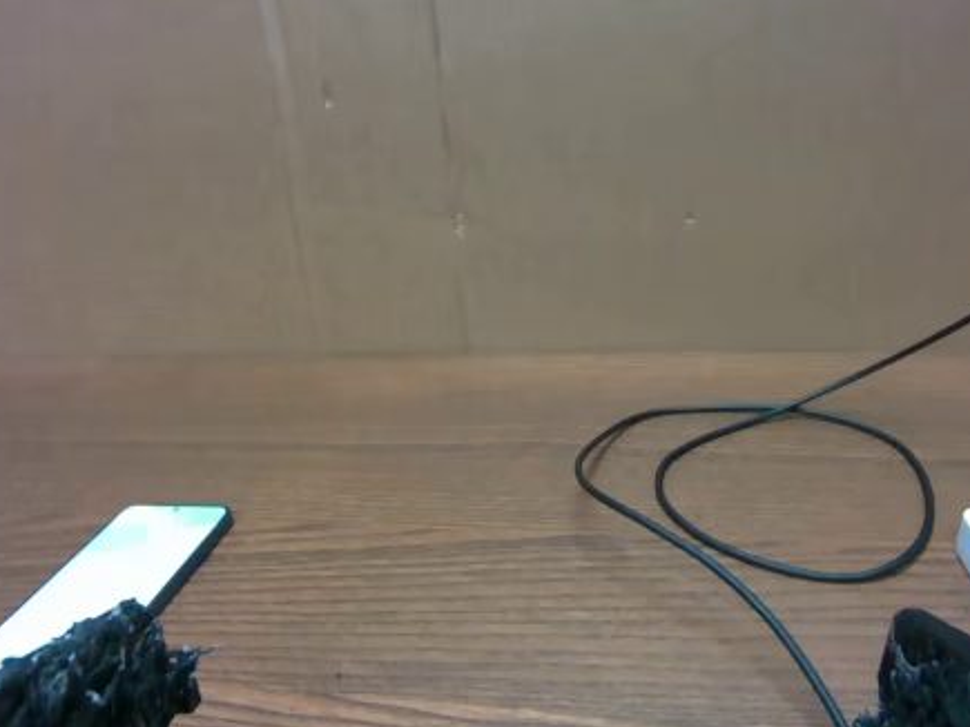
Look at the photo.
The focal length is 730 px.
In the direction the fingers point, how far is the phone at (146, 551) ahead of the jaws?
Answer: Still 26.1cm.
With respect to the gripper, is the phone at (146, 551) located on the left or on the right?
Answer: That's left.
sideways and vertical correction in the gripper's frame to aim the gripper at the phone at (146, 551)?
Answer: Move the gripper 22.4cm left and 19.1cm down.
